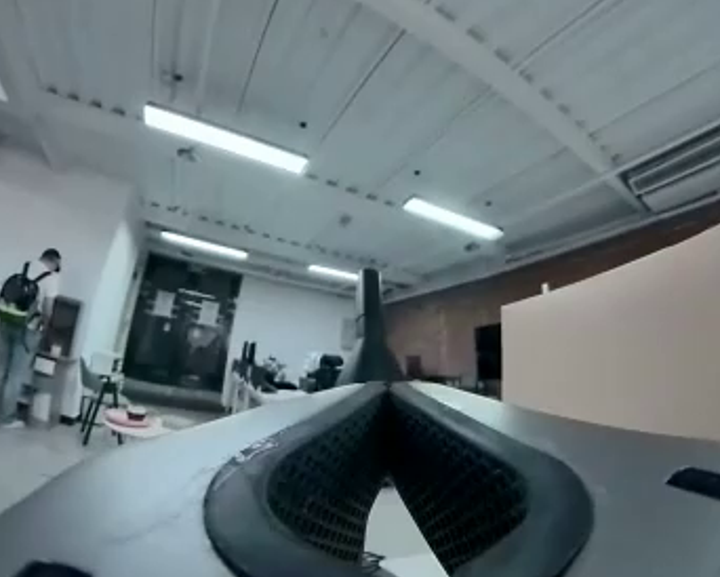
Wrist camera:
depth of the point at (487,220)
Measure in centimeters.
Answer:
Approximately 370 centimetres.
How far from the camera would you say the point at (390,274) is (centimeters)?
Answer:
Maybe 538 centimetres.
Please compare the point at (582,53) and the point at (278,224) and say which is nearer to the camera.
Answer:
The point at (582,53) is in front.
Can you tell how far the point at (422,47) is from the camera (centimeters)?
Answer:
Estimated at 157 centimetres.
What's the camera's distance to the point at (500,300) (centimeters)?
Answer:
Approximately 451 centimetres.
